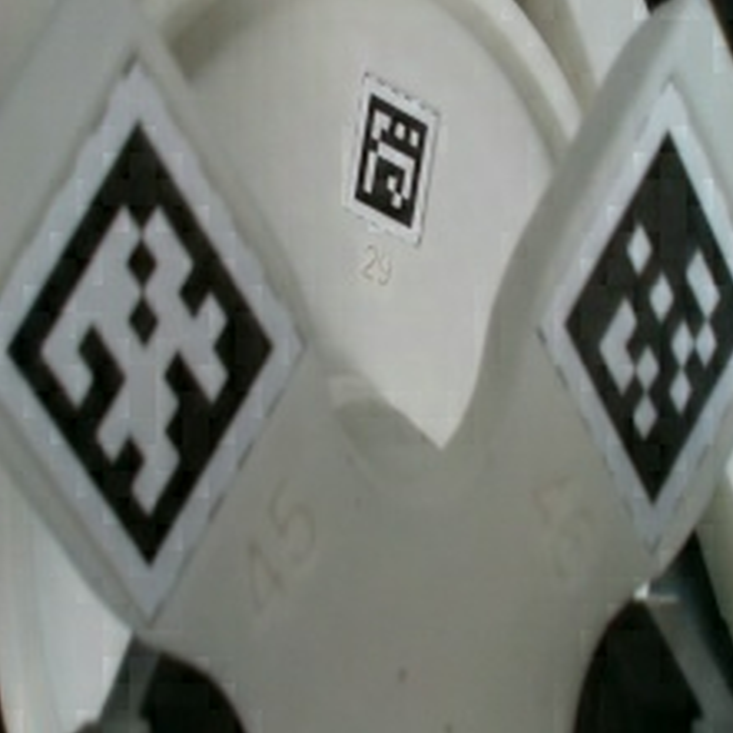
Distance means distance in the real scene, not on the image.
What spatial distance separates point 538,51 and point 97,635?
161mm

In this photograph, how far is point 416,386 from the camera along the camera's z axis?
17.2 centimetres

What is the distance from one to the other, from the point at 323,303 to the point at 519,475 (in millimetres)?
109

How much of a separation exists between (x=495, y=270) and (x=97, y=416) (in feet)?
0.461

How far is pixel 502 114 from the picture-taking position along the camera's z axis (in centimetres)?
16.9

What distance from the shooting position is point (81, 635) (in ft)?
0.487

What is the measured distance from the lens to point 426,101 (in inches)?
6.64

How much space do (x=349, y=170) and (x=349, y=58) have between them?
2.0cm

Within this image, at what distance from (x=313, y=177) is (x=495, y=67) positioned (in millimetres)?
62

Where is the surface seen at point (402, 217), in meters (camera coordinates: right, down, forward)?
(0.012, -0.027, 0.170)

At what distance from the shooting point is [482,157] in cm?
17.0

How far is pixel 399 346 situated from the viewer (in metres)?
0.171

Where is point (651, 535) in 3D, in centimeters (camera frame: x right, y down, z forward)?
(3.4, 1.1, 6.3)

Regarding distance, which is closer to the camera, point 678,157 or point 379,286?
point 678,157

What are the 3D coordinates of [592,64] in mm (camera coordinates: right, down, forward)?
(67, -51, 156)

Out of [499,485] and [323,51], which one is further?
[323,51]

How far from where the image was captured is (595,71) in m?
0.156

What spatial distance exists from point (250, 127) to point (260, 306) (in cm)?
12.0

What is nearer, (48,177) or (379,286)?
(48,177)

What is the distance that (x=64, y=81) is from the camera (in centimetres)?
4.9

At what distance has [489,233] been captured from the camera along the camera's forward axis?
172 mm
